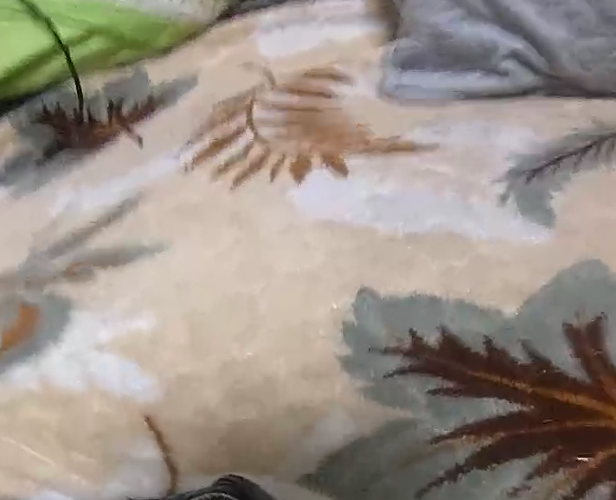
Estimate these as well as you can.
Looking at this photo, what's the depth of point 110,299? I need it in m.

about 0.225m

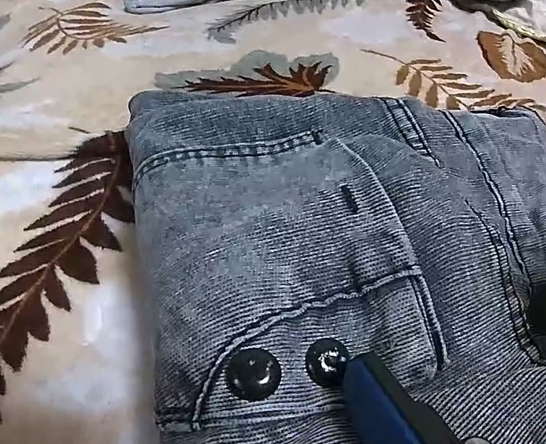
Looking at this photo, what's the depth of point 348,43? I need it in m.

about 0.389m

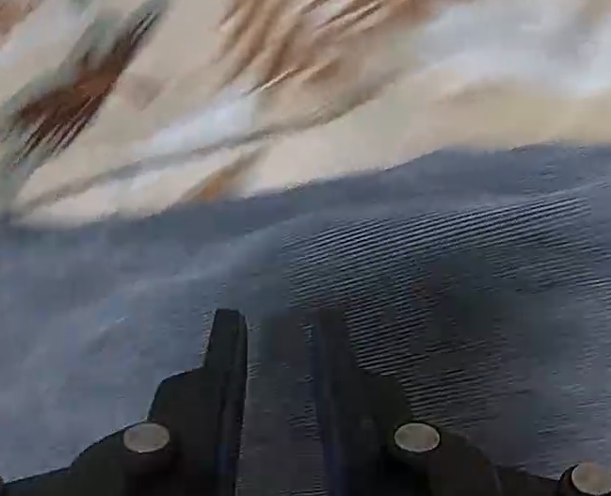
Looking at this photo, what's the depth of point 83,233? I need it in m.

about 0.231m

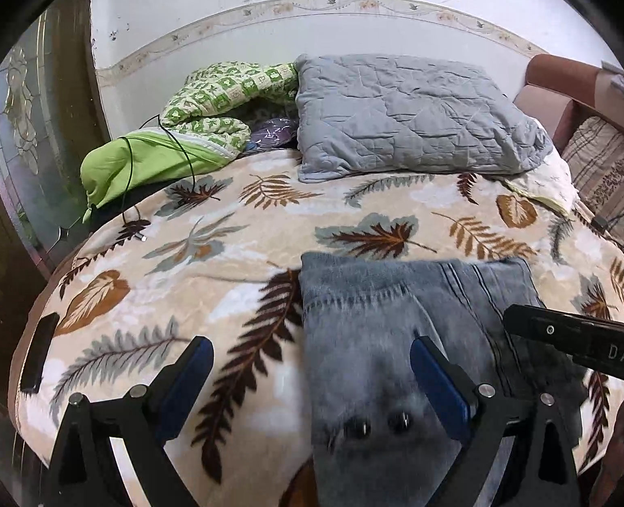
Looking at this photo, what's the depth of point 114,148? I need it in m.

about 0.382m

